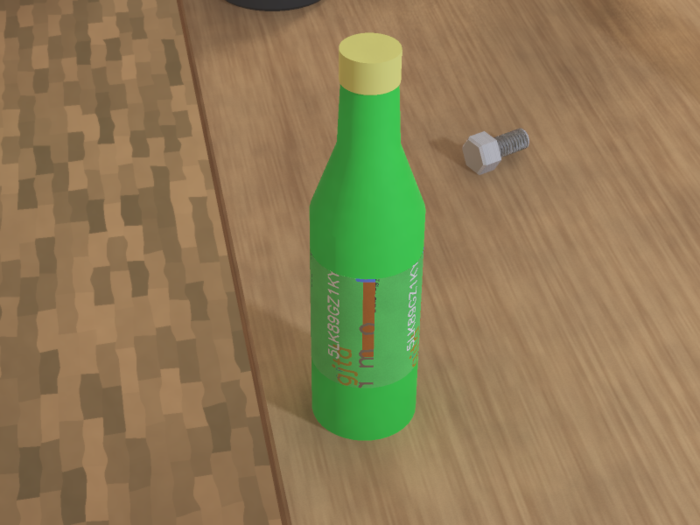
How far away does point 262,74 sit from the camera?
1.09 metres

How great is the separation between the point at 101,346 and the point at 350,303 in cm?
110.9

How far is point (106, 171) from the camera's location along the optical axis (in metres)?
2.08

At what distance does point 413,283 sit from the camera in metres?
0.71

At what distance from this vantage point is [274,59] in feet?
3.63

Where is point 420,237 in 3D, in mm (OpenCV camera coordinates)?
(36, -13, 699)

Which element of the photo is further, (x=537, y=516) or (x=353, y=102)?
(x=537, y=516)

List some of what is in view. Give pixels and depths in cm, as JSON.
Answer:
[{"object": "bolt", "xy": [493, 150], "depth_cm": 96.5}]

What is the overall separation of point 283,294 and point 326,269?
0.559ft

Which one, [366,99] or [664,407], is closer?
[366,99]

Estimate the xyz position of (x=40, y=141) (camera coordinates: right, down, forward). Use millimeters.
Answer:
(-488, -191, 2152)

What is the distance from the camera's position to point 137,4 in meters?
2.53

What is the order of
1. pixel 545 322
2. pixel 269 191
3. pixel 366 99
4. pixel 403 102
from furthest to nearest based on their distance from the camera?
1. pixel 403 102
2. pixel 269 191
3. pixel 545 322
4. pixel 366 99

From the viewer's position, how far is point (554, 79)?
1.09 meters

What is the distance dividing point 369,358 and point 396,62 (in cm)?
16.8

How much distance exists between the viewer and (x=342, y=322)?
0.71 metres

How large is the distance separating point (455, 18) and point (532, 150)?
8.31 inches

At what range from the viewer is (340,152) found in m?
0.67
